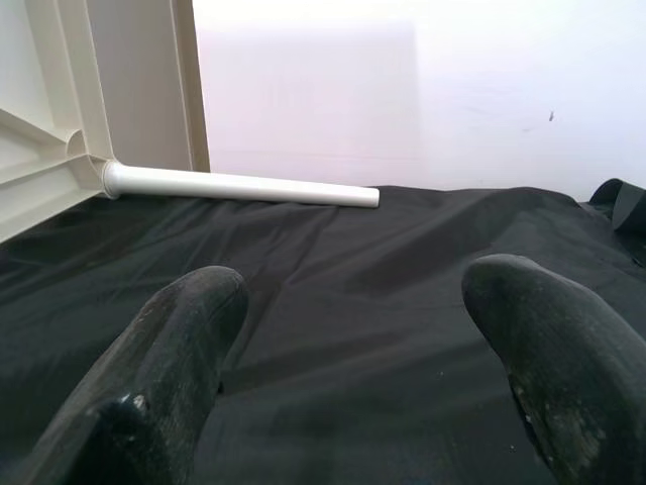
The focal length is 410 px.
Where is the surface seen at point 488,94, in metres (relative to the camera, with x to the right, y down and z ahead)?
(0.232, -0.203, 0.567)

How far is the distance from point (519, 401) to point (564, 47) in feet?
1.966

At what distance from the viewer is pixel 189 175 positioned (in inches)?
22.26

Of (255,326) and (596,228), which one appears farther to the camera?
(596,228)

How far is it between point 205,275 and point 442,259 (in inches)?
13.47

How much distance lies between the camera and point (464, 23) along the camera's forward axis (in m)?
0.549

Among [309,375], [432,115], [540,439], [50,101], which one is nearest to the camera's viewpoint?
[540,439]

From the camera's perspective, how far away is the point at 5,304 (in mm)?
337

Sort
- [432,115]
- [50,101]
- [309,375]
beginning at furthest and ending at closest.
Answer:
1. [432,115]
2. [50,101]
3. [309,375]

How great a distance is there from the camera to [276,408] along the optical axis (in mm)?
233

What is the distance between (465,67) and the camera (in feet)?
1.846

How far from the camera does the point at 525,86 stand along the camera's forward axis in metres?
0.556

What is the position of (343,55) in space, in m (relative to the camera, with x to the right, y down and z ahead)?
(0.031, -0.267, 0.589)

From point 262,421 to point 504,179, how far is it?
0.515 m

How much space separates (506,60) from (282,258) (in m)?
0.417

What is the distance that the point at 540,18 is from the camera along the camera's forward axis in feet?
1.740

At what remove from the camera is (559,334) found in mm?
67

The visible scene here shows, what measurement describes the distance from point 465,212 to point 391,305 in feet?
0.743

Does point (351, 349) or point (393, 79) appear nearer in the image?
point (351, 349)

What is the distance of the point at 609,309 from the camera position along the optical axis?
0.068m

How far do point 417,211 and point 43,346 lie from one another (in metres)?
0.419

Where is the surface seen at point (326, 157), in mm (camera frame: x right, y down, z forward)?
(6, -128, 637)
